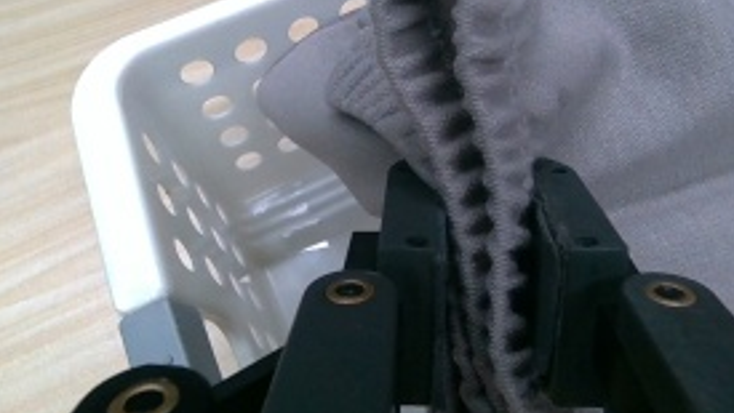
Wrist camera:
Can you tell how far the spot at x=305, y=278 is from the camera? Looks like 20.2 centimetres.
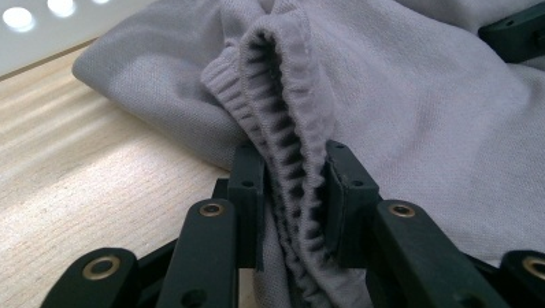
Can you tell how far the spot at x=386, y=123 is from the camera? Looks like 12.0 centimetres.
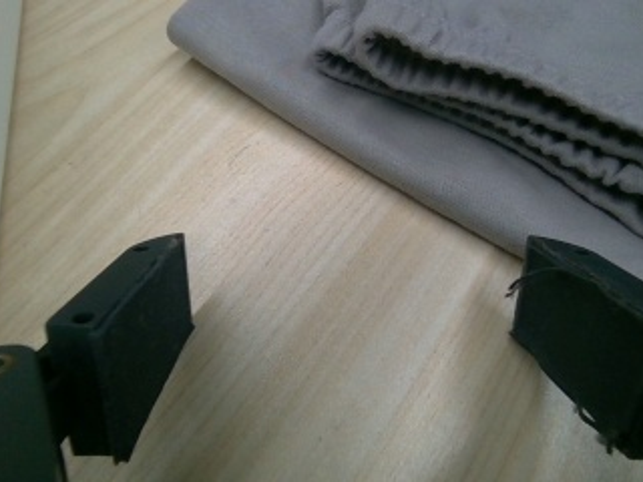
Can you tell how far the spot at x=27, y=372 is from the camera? Looks like 5.6 centimetres.
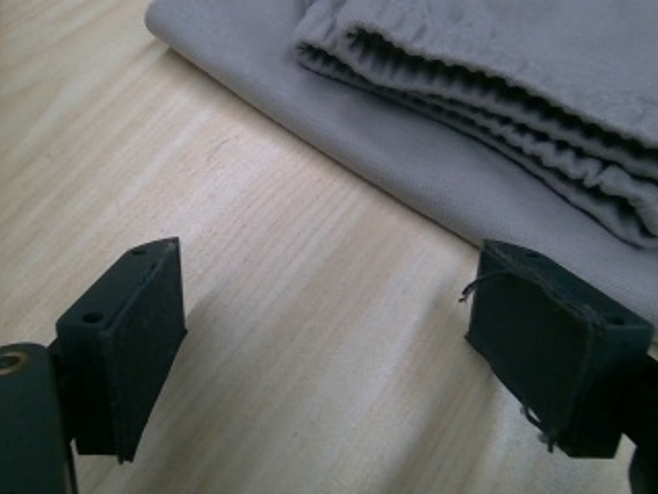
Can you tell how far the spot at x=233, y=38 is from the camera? Looks like 13.3 centimetres.
